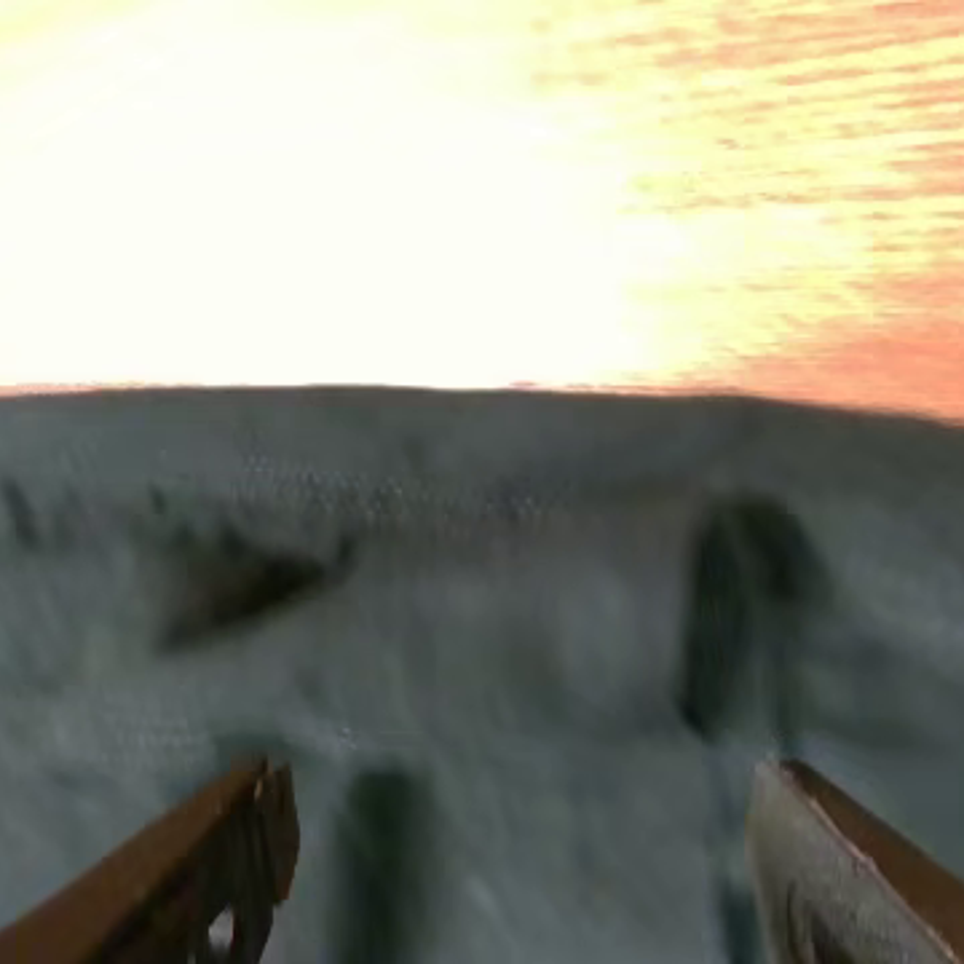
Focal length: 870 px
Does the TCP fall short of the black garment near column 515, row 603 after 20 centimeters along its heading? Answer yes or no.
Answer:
no
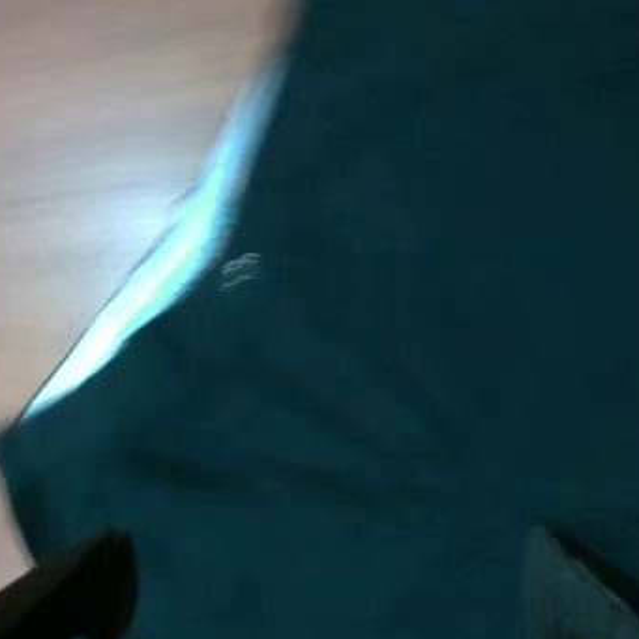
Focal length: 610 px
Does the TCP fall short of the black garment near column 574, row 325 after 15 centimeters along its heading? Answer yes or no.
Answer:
yes
